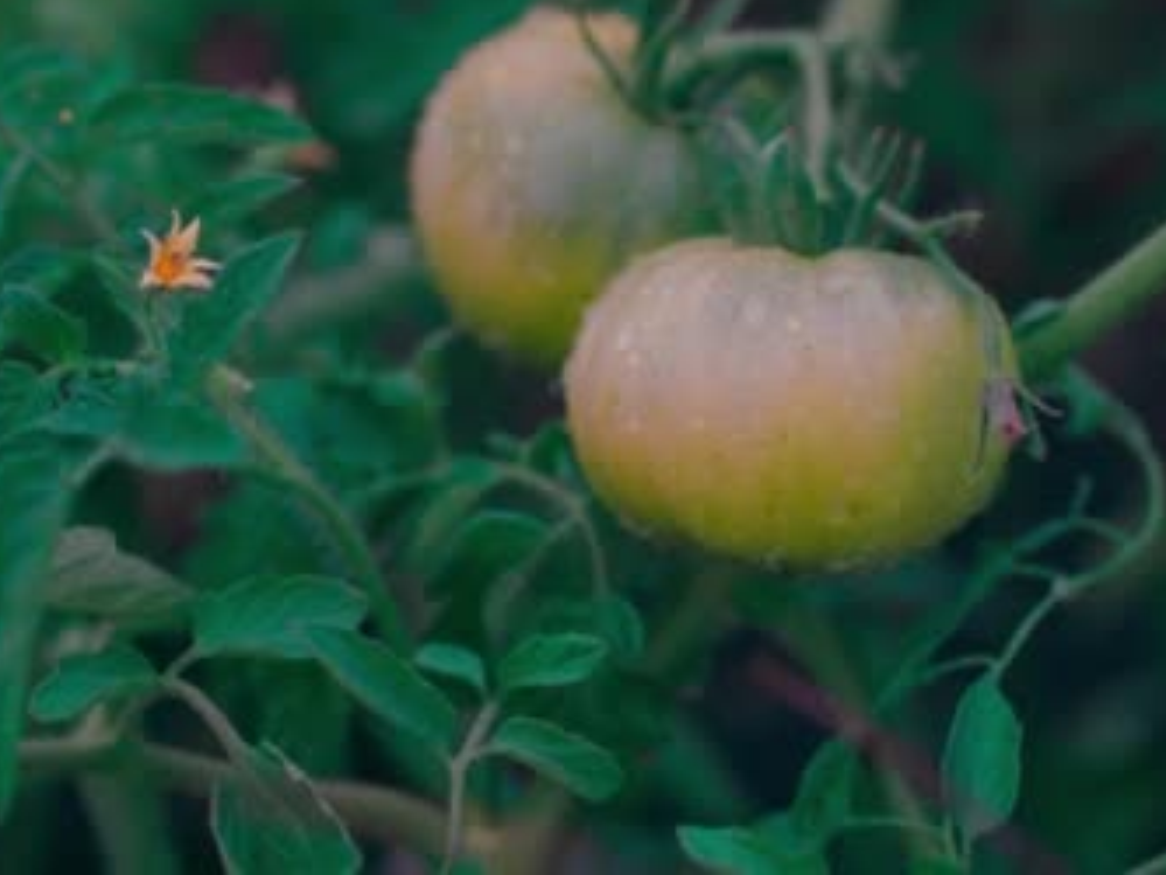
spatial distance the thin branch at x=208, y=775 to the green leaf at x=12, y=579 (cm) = 9.5
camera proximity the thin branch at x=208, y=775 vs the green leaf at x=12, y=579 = green leaf
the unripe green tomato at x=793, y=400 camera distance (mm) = 560
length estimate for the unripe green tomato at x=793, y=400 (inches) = 2.9
